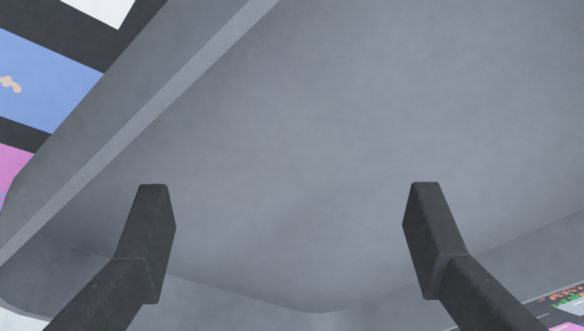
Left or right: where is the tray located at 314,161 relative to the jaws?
Right.

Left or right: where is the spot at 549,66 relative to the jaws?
Right.

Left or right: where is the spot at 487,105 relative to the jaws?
Right.

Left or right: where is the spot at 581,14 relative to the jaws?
Right.

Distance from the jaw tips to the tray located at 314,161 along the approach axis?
About 27 mm.

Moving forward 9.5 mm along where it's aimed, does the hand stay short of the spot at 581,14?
Yep.

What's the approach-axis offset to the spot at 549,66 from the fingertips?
About 25 mm.

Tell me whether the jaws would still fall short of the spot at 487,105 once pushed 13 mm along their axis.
Yep.

